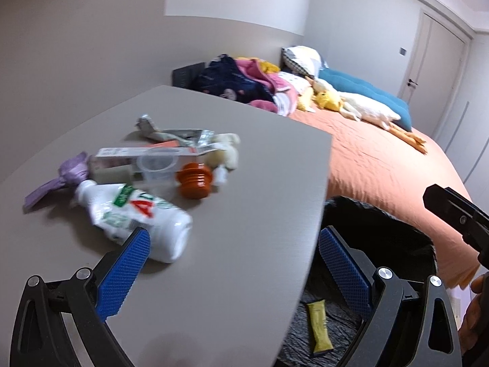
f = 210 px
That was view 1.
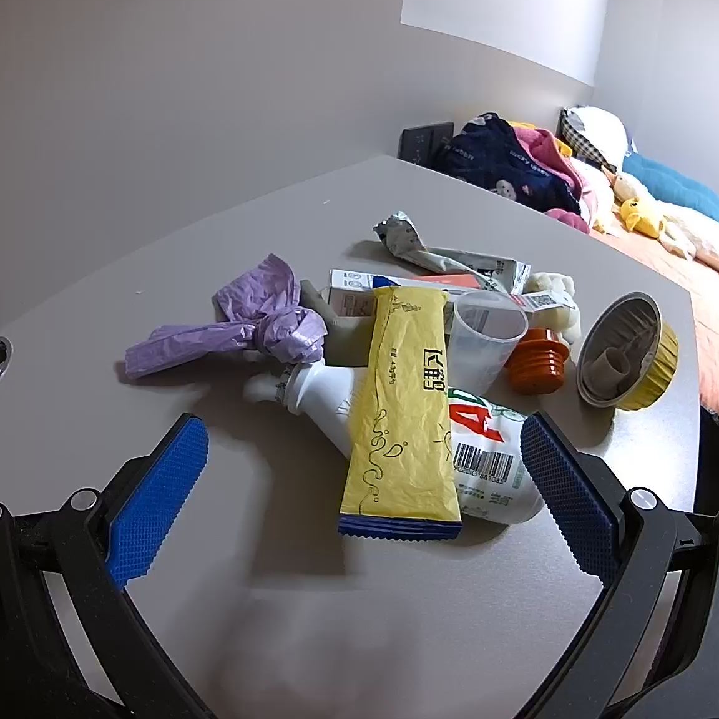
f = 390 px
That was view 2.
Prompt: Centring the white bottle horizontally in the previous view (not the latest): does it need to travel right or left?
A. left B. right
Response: B

